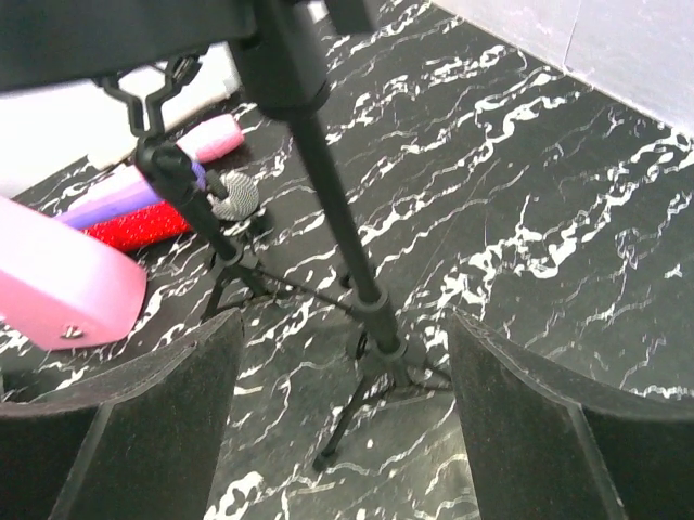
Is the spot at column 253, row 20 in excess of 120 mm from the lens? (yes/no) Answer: No
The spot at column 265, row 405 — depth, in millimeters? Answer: 363 mm
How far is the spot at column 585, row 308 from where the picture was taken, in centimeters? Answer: 34.5 cm
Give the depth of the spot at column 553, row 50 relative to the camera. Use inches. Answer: 19.4 in
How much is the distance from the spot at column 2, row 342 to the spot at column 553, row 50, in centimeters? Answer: 70.9 cm
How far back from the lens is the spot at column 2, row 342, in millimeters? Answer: 465 mm
